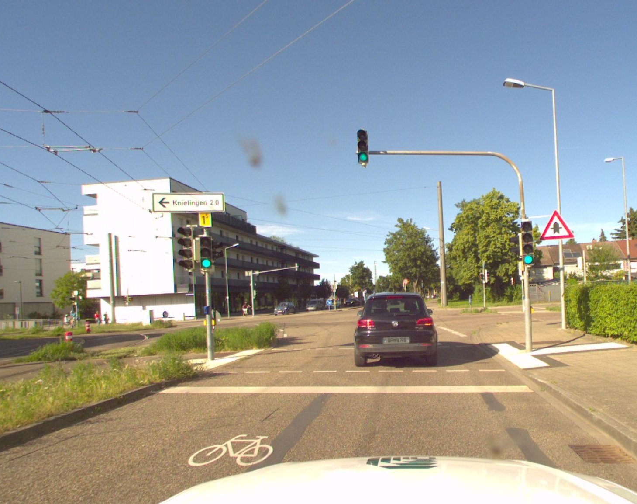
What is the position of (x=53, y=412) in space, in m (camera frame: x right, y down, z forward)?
(-3.29, 2.05, 5.94)

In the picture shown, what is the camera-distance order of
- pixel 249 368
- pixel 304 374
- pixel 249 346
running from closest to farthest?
1. pixel 304 374
2. pixel 249 368
3. pixel 249 346

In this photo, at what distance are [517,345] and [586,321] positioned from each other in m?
2.60

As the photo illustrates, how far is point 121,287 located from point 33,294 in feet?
64.4

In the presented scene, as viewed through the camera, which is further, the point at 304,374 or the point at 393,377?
the point at 304,374

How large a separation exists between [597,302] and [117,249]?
53564 mm

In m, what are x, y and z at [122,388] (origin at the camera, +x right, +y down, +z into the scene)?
(-3.02, 2.17, 7.23)

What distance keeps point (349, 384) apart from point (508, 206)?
3723 centimetres

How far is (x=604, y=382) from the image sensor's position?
222 inches

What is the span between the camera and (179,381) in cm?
831

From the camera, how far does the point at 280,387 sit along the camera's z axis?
729 centimetres

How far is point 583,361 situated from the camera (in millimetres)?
7699

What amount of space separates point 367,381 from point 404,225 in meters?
53.1

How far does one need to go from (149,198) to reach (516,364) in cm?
984

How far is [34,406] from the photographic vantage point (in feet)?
18.5

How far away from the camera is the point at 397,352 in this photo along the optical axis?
856 cm

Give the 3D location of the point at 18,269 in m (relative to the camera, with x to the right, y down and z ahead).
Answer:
(-38.47, 2.74, 64.44)

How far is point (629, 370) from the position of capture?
626 centimetres

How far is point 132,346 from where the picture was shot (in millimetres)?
18897

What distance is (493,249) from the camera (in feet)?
122

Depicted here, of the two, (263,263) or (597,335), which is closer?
(597,335)

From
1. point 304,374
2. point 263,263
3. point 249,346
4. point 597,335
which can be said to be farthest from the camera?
point 263,263

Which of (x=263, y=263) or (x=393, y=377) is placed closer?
(x=393, y=377)
